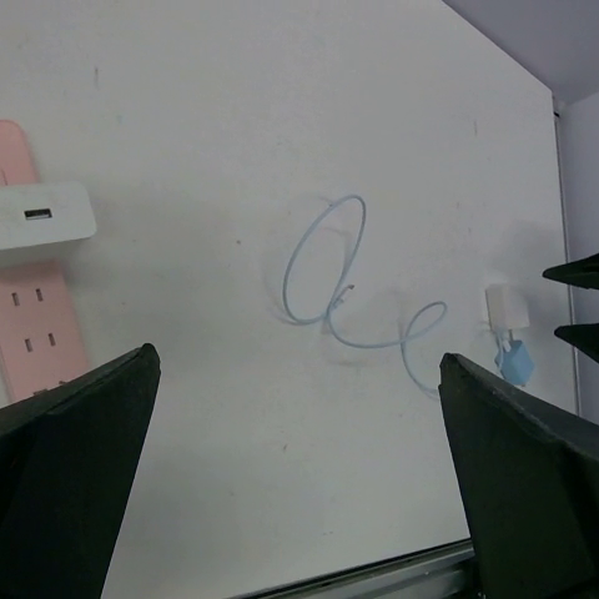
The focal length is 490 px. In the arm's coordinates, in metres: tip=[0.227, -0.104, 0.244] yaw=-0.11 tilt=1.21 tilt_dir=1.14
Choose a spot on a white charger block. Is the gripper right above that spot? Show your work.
White charger block: pixel (18, 225)
Where the gripper would land: (87, 383)
Offset right in the image ≈ -0.061 m
Offset up in the image ≈ 0.073 m
Image right, in the arm's axes = (cos(yaw), sin(yaw)) = (cos(-0.11), sin(-0.11)) = (0.994, -0.110)
Image up, in the arm's axes = (-sin(yaw), cos(yaw)) = (0.110, 0.994)
Move = offset right × image right + offset up × image up = -0.061 × (0.994, -0.110) + 0.073 × (0.110, 0.994) = (-0.053, 0.079) m
New position = tip + move = (0.227, -0.104) + (-0.053, 0.079) = (0.174, -0.025) m
Length of the move = √((-0.053)² + 0.079²) = 0.095 m
Lined up (within 0.02 m)? 0.095 ≥ 0.02, so no
